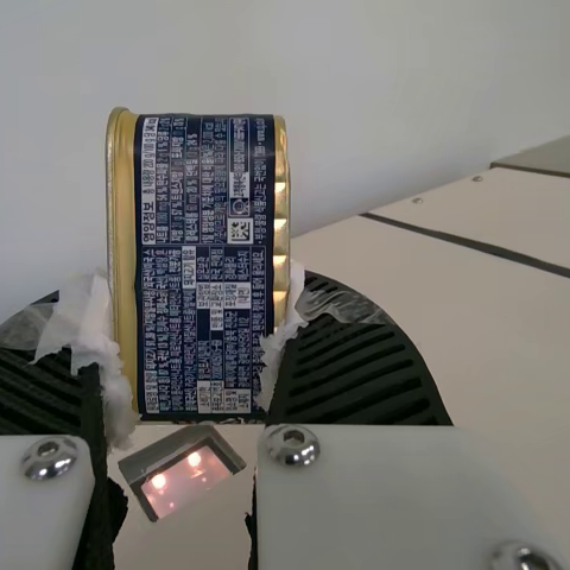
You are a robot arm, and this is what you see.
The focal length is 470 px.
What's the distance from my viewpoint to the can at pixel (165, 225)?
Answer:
0.112 m.
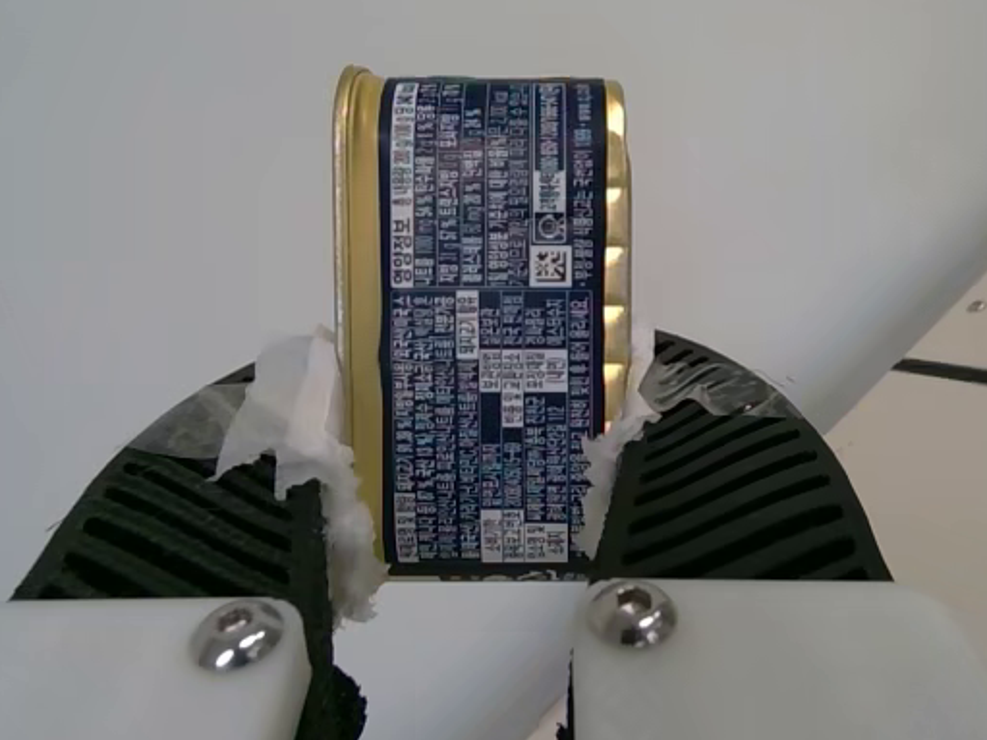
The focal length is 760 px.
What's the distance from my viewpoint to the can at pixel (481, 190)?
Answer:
0.113 m.
